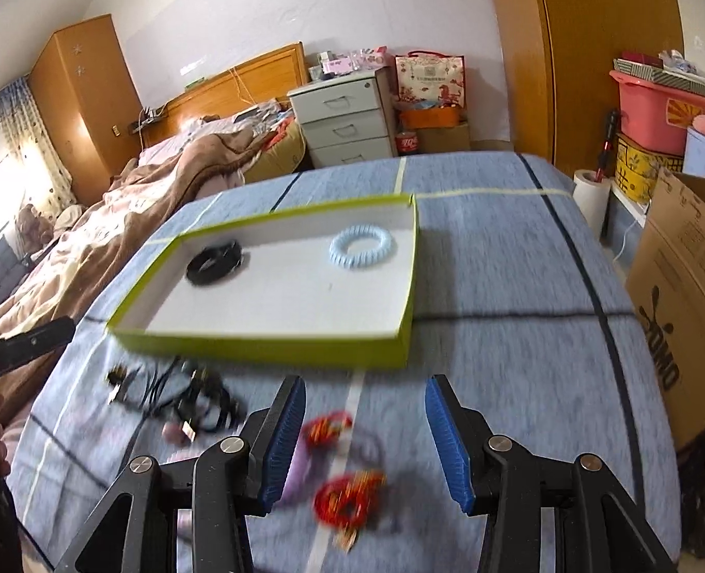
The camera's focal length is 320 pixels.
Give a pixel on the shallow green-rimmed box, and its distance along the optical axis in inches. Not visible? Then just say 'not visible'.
column 262, row 344, 7.1 in
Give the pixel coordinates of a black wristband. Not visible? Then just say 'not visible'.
column 214, row 265
